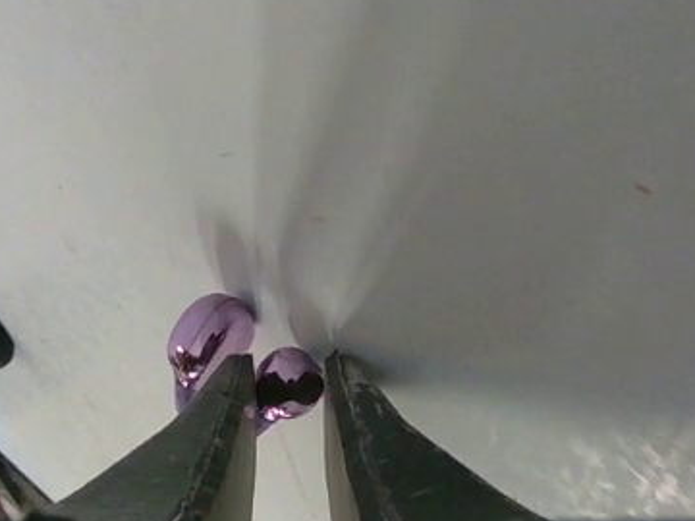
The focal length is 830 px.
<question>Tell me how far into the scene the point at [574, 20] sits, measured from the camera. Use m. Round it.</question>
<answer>0.08 m.</answer>
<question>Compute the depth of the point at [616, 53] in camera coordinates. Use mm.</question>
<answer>77 mm.</answer>
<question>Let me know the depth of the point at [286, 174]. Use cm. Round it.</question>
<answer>12 cm.</answer>
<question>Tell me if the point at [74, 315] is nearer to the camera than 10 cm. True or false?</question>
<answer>False.</answer>
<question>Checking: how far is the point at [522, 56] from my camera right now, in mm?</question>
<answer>84 mm.</answer>
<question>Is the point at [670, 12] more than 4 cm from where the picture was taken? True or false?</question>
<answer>True.</answer>
